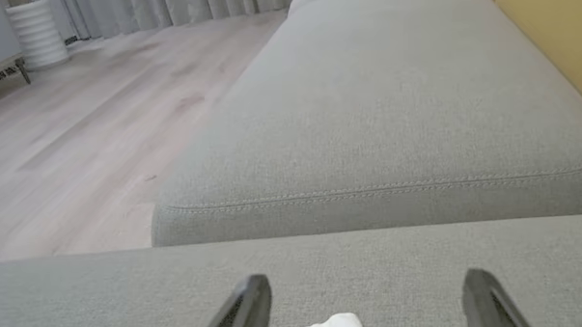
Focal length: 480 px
If you measured from the camera, how much farther would point x=88, y=151 be than point x=81, y=286 in meters? No need to be exact. Answer: Subtracting the depth of point x=81, y=286 from that of point x=88, y=151 gives 1.4 m.
If I'm looking through this camera, how far away is the wooden floor at x=61, y=155 in meters? No need to be exact. Answer: The wooden floor at x=61, y=155 sits 1.8 m from the camera.
Need depth of point x=202, y=40 from the camera. I need it in meters. No need to be exact. Answer: From the viewpoint of this photo, point x=202, y=40 is 3.2 m away.
